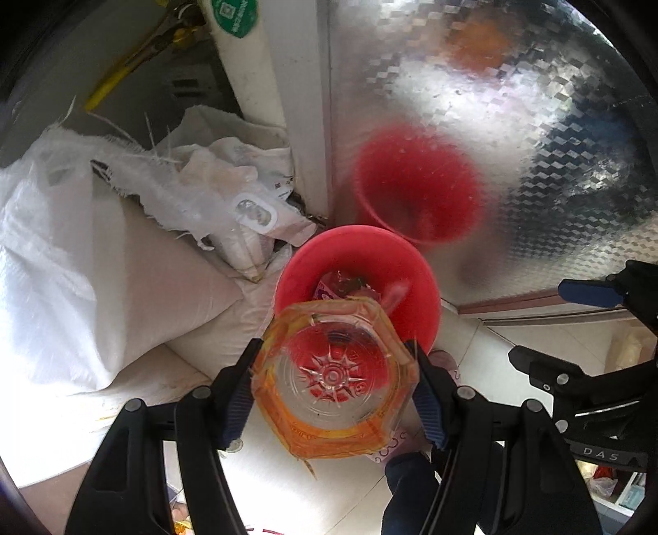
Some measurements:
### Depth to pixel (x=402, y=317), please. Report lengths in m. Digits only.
0.399

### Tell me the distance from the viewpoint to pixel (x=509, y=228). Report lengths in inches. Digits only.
7.2

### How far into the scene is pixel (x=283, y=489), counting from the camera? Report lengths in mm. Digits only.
461

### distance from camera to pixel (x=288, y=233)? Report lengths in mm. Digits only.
378

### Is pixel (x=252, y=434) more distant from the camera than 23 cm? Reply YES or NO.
YES

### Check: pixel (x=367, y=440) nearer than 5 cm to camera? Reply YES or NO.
NO

